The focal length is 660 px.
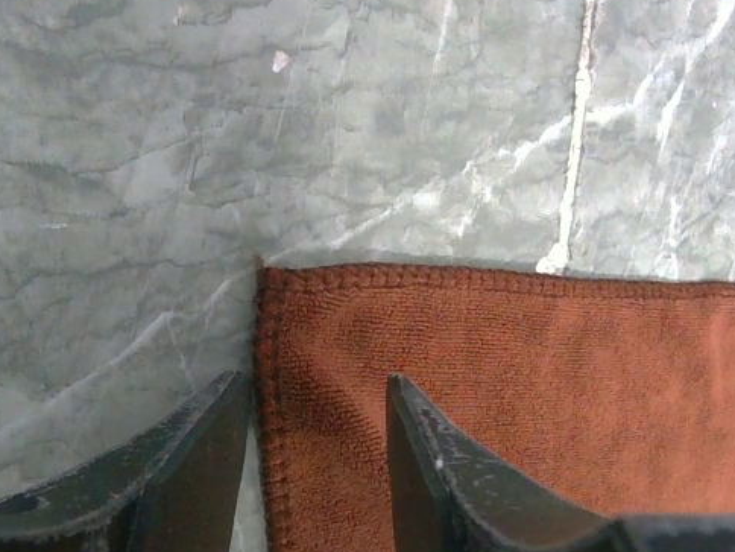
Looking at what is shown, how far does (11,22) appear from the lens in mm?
118

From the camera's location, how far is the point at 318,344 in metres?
0.16

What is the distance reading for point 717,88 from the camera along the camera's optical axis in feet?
0.76

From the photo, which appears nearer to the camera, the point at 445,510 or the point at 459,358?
the point at 445,510

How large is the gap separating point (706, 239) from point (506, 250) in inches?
3.83

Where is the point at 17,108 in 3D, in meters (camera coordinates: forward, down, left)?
(0.120, -0.031, 0.065)

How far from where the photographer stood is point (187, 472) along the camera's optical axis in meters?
0.09

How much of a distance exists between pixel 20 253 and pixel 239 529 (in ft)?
0.27

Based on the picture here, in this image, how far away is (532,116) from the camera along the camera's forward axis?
0.615 feet

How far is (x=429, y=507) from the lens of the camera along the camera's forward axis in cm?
8.0

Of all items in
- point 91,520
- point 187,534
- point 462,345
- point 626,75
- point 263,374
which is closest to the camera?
point 91,520

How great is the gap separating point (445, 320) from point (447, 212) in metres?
0.03

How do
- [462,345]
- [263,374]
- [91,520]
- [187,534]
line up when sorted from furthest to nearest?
[462,345]
[263,374]
[187,534]
[91,520]

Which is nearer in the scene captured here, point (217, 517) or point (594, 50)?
point (217, 517)

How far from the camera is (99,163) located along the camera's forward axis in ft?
0.42

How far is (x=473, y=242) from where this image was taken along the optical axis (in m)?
0.18

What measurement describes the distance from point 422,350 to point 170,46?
9.6 centimetres

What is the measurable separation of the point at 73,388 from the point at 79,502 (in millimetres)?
63

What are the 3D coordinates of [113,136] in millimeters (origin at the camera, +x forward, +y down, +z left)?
(129, -28, 51)

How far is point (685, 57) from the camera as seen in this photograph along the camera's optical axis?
219 mm

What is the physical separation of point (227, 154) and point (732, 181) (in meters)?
0.19

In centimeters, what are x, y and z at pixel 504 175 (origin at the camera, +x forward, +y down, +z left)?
(18.5, -2.8, -3.8)

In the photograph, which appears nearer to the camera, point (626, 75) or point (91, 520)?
point (91, 520)
